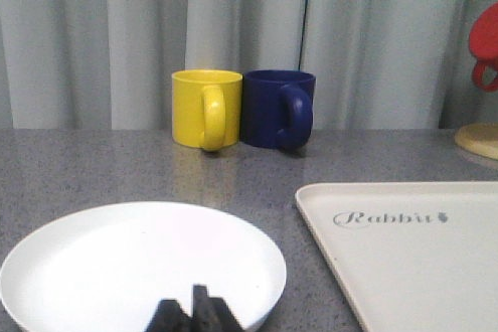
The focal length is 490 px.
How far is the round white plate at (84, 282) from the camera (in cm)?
32.2
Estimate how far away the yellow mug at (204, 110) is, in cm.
60.7
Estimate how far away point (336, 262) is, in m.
0.34
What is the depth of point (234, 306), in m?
0.32
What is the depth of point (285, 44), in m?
0.64
